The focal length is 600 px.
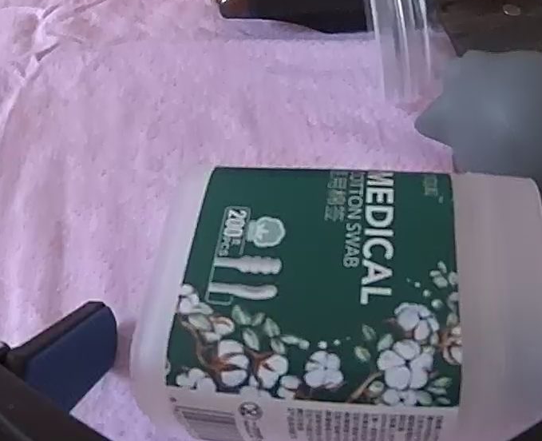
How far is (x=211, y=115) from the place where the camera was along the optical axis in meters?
0.204

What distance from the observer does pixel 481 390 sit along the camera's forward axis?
0.094 m

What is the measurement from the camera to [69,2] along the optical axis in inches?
9.95

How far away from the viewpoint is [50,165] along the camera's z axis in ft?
0.635

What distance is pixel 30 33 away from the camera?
24.1 cm

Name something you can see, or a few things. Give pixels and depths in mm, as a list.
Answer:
- cotton swab tub (359, 303): 105 mm

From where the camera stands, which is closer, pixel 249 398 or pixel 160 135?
pixel 249 398

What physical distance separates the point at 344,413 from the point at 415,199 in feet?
0.151

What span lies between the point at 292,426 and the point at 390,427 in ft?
0.056

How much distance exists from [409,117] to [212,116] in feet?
0.225

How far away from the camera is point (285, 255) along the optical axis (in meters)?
0.114

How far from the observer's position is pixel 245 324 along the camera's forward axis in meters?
0.106

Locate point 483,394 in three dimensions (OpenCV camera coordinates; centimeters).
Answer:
(3.5, 3.0, 9.4)

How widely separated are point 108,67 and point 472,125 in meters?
0.140

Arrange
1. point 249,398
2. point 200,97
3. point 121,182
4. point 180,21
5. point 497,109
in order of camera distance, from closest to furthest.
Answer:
1. point 249,398
2. point 497,109
3. point 121,182
4. point 200,97
5. point 180,21

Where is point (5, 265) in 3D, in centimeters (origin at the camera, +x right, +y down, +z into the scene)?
(-8.2, 1.5, 17.0)

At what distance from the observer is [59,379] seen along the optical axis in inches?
4.35

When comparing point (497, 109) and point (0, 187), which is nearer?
point (497, 109)
